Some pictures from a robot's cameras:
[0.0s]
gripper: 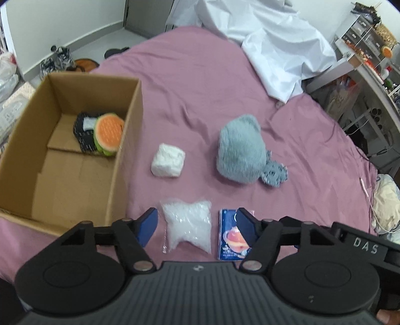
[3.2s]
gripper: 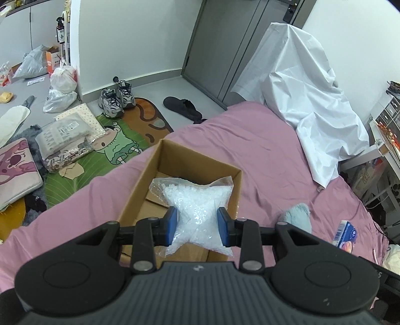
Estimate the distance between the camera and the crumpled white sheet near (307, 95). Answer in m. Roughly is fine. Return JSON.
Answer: {"estimate_m": 0.66}
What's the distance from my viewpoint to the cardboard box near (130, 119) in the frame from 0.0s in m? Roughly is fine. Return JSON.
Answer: {"estimate_m": 0.19}
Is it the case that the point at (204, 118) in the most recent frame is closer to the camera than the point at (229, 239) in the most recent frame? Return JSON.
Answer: {"estimate": false}
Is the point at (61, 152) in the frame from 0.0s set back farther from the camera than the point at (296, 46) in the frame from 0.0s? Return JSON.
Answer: {"estimate": false}
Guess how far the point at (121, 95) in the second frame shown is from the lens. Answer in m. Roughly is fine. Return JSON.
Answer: {"estimate_m": 1.03}
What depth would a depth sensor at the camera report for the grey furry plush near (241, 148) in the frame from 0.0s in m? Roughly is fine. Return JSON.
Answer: {"estimate_m": 0.23}
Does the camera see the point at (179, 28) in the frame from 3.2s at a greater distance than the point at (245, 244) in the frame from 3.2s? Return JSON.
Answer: {"estimate": true}
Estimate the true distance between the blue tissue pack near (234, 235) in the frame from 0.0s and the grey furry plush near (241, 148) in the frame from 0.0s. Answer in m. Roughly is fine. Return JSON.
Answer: {"estimate_m": 0.11}
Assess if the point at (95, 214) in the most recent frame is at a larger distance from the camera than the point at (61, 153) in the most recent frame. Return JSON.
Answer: {"estimate": false}
